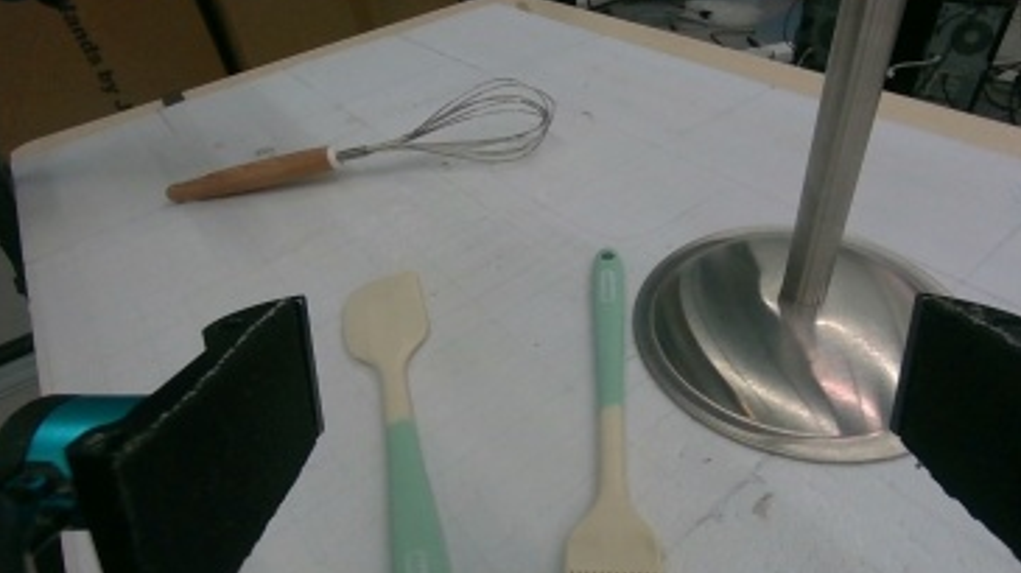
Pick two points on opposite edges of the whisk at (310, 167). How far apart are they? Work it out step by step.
Physical span ≈ 28.2 cm
Edge pixels: (178, 200), (553, 107)
Apparent span = √((553 − 178)² + (200 − 107)²) = 386 px
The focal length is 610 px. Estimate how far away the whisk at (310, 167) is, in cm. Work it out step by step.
Depth = focal length × physical span / apparent span = 610 × 28.2 / 386 = 44.6 cm
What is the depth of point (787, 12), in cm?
243.9
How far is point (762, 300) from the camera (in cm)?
28.5
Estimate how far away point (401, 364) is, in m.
0.28
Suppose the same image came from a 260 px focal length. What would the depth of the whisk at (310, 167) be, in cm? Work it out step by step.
Depth = focal length × physical span / apparent span = 260 × 28.2 / 386 = 19.0 cm
